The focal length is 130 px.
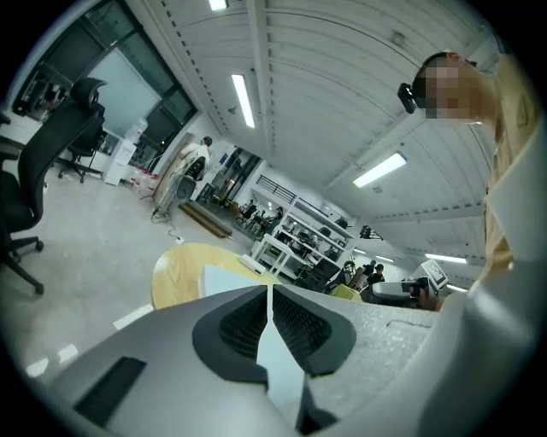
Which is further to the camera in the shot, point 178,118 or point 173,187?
point 178,118

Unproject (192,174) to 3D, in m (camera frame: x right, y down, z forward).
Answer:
(-1.574, -0.850, 2.146)

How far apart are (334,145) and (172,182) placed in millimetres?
3445

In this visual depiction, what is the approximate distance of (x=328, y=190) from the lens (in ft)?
13.679

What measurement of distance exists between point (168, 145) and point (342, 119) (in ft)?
15.173

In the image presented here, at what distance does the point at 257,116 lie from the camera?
9.127 ft

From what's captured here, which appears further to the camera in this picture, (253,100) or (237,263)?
(253,100)

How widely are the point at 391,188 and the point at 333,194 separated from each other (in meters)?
1.906

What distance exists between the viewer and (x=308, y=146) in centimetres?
298.6

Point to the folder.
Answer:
[220,281]

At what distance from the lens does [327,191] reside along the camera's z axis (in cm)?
417.1

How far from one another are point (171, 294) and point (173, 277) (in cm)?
5.8

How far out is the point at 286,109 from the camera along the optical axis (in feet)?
7.282

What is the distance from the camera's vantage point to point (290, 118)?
2.414 m

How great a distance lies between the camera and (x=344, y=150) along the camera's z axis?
95.48 inches

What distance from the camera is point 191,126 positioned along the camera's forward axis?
2980 millimetres

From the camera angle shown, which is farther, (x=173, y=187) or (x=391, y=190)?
(x=391, y=190)

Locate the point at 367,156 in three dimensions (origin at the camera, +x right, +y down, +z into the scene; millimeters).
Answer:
(1727, -1172, 1974)
